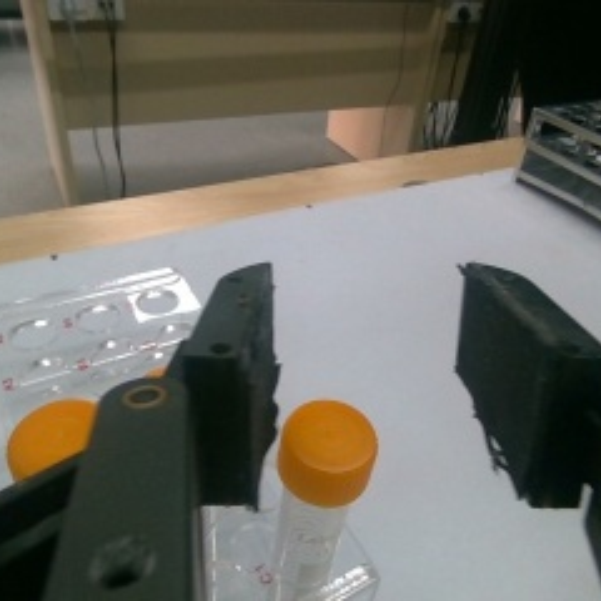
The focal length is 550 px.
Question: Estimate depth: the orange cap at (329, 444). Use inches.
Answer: The orange cap at (329, 444) sits about 4.5 in away.

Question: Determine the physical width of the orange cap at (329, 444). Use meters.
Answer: About 0.020 m across.

